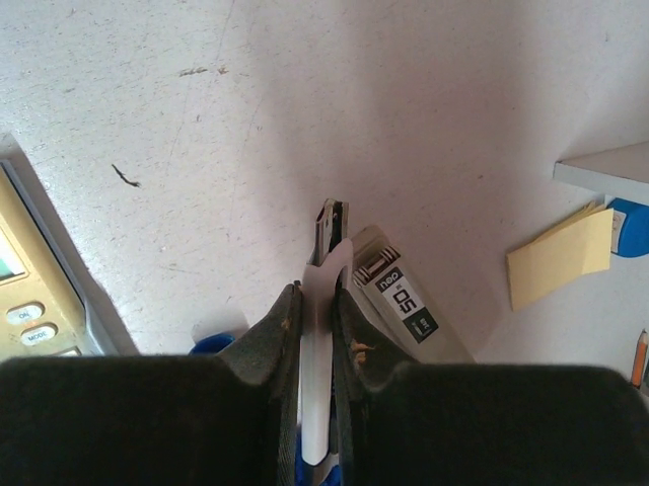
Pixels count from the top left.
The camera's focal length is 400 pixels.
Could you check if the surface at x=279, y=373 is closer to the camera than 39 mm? Nope.
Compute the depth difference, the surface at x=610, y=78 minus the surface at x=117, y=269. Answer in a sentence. With the surface at x=117, y=269 set to zero depth, the surface at x=610, y=78 sits at 60 mm.
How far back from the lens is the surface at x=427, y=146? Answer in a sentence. The distance from the camera to the surface at x=427, y=146 comes out to 202 mm.
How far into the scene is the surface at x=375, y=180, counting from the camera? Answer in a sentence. The distance from the camera to the surface at x=375, y=180 is 199 mm.
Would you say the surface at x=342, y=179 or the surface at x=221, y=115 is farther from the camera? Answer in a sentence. Between the surface at x=342, y=179 and the surface at x=221, y=115, the one lying at greater depth is the surface at x=342, y=179.
